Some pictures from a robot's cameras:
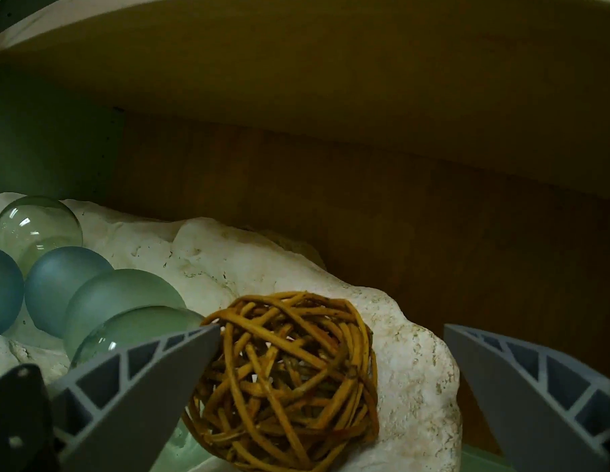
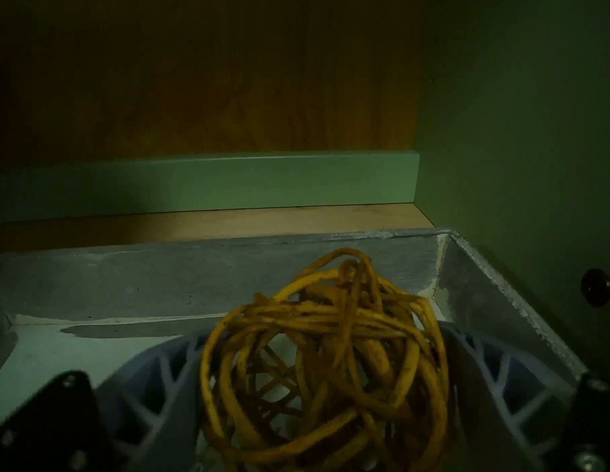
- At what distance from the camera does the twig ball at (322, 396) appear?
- ~80 mm.
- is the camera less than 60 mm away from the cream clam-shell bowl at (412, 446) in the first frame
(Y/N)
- N.
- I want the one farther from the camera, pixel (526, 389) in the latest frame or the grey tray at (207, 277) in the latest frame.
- The grey tray at (207, 277) in the latest frame.
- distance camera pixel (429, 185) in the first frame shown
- ~344 mm.
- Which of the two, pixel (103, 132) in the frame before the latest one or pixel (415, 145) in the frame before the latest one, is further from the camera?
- Pixel (103, 132) in the frame before the latest one.
